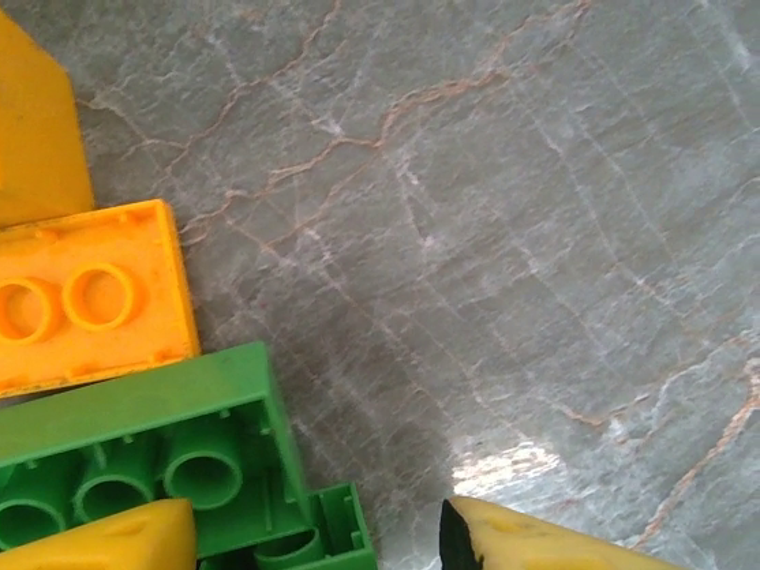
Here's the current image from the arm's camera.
Prompt: Would you need to subtract from the small orange-yellow rectangular plastic brick at [55, 303]'s x-coordinate to reach the centre's x?
Response: No

Prompt: Looking at this photo's reflection in a mirror, which side of the picture is the small orange-yellow rectangular plastic brick at [55, 303] on, left or right?
Response: Right

